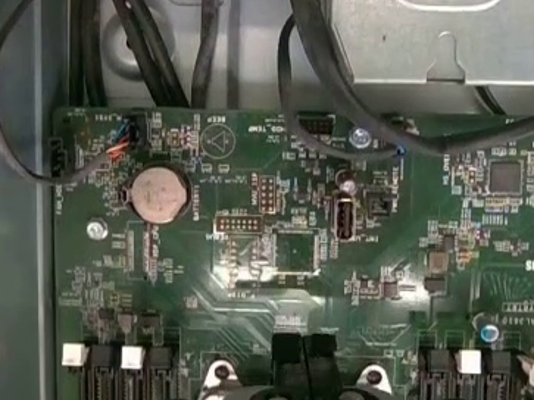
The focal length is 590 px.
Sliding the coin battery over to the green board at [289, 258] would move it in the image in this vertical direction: down.
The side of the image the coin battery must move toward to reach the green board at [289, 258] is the right.
